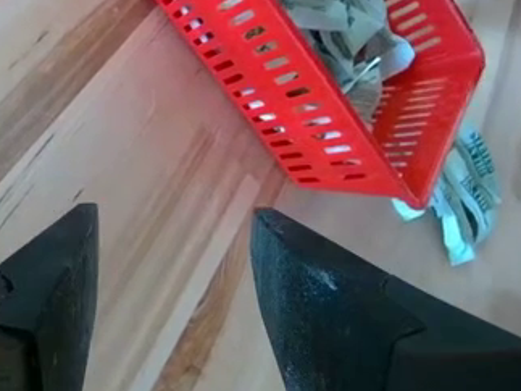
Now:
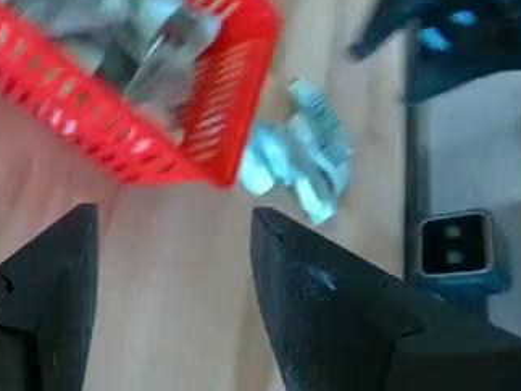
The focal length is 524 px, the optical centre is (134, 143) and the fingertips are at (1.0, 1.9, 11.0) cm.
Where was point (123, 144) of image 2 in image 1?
[316, 144]
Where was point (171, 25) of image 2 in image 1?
[372, 44]
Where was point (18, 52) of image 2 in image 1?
[252, 35]
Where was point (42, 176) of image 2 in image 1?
[221, 150]
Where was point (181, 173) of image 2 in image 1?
[374, 185]
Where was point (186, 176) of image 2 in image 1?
[379, 190]
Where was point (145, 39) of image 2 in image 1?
[351, 52]
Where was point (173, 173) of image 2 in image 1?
[363, 183]
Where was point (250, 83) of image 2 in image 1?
[446, 117]
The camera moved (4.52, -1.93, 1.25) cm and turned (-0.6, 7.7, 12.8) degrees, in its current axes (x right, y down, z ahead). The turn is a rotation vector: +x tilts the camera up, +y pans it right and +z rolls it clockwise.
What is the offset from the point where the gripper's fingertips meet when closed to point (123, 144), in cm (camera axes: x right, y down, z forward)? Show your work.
In image 1: (316, 144)
Lens distortion: small
Without the rotation = (316, 144) rotated by (0.6, -7.7, -12.8) degrees = (236, 107)
Parallax in x = 236 - 123 = 113 px
Pixels from centre = 236 - 134 = 102 px
Depth = (focal length * move right - pixels from centre * move ahead) / parallax = (524 * 4.52 - 102 * 1.25) / 113 = (2368.48 - 127.5) / 113 = 2240.98 / 113 = 19.8 cm
Right of the camera = (x - centre x) * depth / focal length = (123 - 134) * 19.8 / 524 = -0.4 cm
Down from the camera = (y - centre y) * depth / focal length = (144 - 143) * 19.8 / 524 = 0.0 cm
Offset = (right, down, depth) - fingertips = (-0.4, 0.0, 19.8) - (1.0, 1.9, 11.0) = (-1.4, -1.9, 8.8) cm
Would closing now pinch that exact spot? no
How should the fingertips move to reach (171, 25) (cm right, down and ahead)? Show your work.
In image 1: (372, 44)
Lens distortion: small
Without the rotation = (372, 44) rotated by (0.6, -7.7, -12.8) degrees = (266, 3)
Parallax in x = 266 - 171 = 95 px
Pixels from centre = 266 - 134 = 132 px
Depth = (focal length * move right - pixels from centre * move ahead) / parallax = (524 * 4.52 - 132 * 1.25) / 95 = (2368.48 - 165) / 95 = 2203.48 / 95 = 23.2 cm
Right of the camera = (x - centre x) * depth / focal length = (171 - 134) * 23.2 / 524 = 1.6 cm
Down from the camera = (y - centre y) * depth / focal length = (25 - 143) * 23.2 / 524 = -5.2 cm
Offset = (right, down, depth) - fingertips = (1.6, -5.2, 23.2) - (1.0, 1.9, 11.0) = (0.6, -7.1, 12.2) cm
Would closing now pinch that exact spot? no
